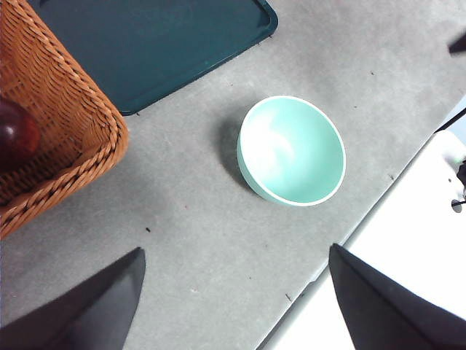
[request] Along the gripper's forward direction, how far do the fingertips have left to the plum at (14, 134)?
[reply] 0.136 metres
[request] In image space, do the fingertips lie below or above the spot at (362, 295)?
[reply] above
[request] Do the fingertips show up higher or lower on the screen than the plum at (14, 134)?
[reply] lower
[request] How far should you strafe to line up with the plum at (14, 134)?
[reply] 0.167 metres left
